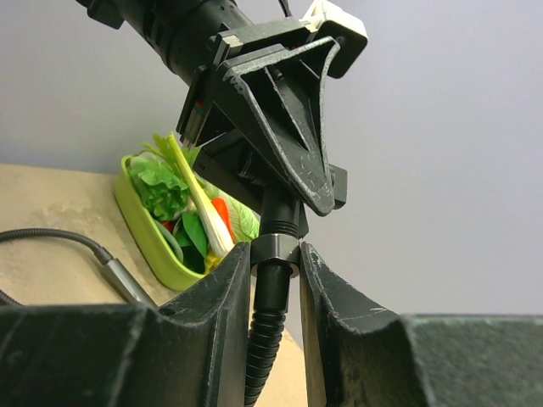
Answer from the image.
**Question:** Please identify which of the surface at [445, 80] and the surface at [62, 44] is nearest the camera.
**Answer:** The surface at [62, 44].

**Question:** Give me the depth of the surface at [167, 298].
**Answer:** 64 centimetres.

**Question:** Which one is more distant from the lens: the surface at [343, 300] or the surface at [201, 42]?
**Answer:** The surface at [201, 42].

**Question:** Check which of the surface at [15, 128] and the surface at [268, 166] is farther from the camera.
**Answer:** The surface at [15, 128].

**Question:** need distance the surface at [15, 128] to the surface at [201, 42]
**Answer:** 59 centimetres.

